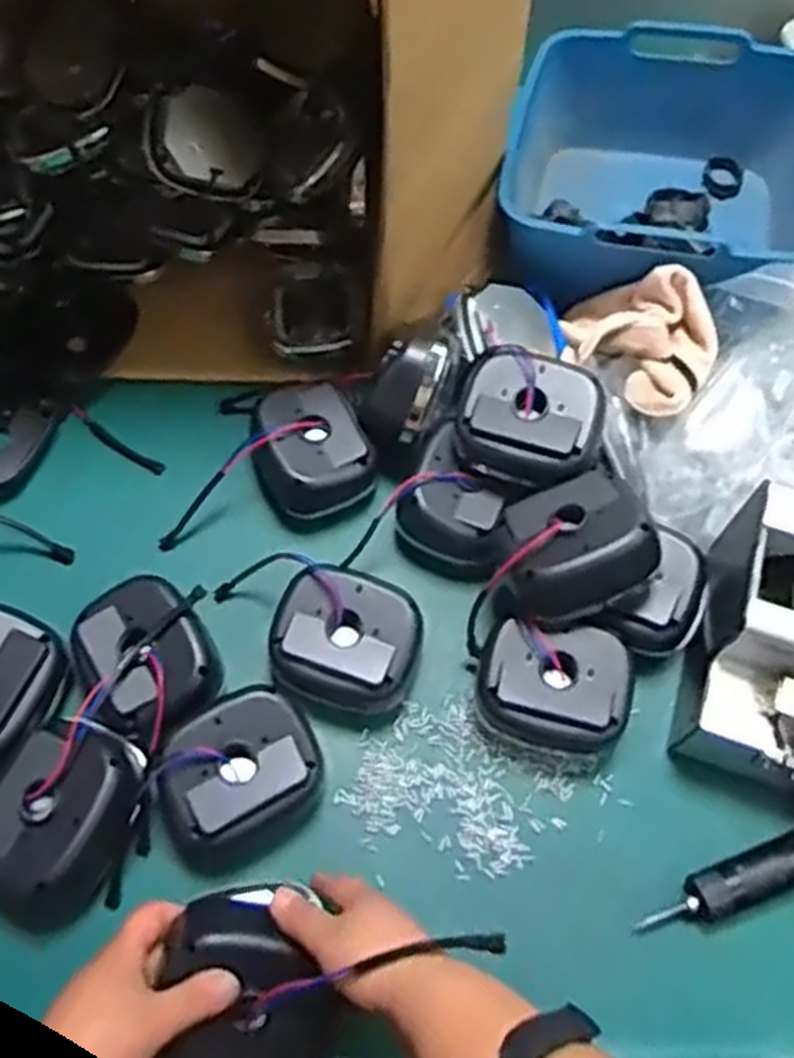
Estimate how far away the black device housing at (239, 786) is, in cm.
67.8
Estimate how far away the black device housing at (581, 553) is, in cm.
69.9
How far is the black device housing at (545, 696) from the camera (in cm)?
70.9
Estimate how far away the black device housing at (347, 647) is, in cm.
72.9
